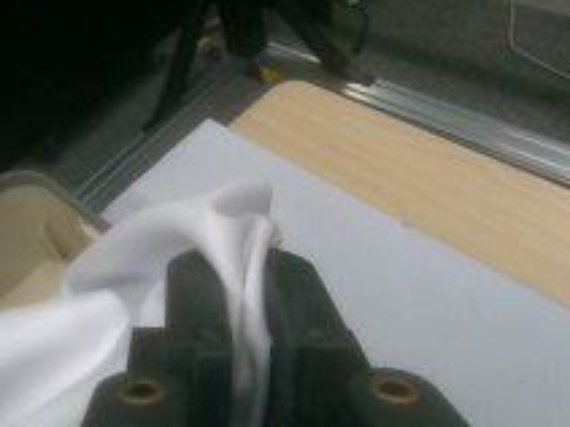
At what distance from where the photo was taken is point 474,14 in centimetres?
168.1

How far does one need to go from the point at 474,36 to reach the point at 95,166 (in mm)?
1028

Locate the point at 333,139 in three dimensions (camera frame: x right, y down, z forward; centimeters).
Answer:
(3.9, -6.2, 51.8)

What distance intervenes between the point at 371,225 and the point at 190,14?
125.3cm

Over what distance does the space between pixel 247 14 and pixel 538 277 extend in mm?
1357

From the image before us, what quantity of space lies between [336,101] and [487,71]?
1103 mm

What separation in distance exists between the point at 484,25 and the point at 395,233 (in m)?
1.385

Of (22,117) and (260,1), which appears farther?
(260,1)

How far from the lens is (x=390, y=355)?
14.36 inches

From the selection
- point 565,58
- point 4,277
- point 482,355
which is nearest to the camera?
point 482,355

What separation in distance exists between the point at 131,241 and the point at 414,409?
63mm

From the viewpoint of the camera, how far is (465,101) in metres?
1.484

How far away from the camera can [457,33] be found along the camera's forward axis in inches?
64.54

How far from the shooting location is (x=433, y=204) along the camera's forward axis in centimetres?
46.1

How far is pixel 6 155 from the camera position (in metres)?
1.403

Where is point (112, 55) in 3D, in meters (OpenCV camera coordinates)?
(-0.468, -0.429, 1.563)

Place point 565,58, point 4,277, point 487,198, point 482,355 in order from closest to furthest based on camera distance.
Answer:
1. point 482,355
2. point 4,277
3. point 487,198
4. point 565,58

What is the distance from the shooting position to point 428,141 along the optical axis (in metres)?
0.501

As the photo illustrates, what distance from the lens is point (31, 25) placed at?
4.274ft

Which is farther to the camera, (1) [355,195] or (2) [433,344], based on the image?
(1) [355,195]

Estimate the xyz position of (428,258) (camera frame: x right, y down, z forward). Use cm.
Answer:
(9.2, 3.0, 40.6)

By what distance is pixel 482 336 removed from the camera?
367 mm

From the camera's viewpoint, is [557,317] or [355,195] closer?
[557,317]
